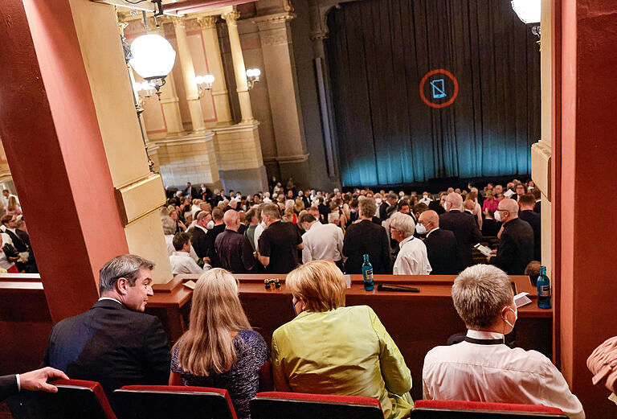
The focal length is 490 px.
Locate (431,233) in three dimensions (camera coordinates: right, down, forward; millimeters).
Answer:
(1081, 211, 4289)

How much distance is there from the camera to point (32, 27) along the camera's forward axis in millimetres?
2531

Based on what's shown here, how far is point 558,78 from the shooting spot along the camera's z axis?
80.6 inches

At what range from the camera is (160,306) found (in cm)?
314

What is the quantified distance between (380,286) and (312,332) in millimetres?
910

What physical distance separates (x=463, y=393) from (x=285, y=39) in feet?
42.0

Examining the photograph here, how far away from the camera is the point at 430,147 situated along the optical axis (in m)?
14.7

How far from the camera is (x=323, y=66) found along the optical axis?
46.0ft

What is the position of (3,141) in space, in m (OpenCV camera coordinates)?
(-1.78, -0.39, 2.86)

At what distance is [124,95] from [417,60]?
12.1m

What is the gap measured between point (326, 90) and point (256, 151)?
2.77 m

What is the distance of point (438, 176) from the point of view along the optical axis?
49.0 feet

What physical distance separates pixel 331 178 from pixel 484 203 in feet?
24.2

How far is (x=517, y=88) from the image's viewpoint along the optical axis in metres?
13.5

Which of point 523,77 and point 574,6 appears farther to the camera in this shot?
point 523,77

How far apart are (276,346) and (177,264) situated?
254 centimetres

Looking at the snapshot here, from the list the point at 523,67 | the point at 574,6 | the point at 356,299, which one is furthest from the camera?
the point at 523,67

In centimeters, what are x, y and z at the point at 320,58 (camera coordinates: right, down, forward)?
(35, -429, 1389)

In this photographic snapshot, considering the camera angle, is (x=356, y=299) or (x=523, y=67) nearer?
(x=356, y=299)

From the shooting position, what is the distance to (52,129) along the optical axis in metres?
2.65

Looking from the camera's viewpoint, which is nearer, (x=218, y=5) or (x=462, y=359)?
(x=462, y=359)

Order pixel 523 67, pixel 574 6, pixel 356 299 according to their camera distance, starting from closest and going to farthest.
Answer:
1. pixel 574 6
2. pixel 356 299
3. pixel 523 67

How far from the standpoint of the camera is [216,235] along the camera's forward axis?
5.80 meters
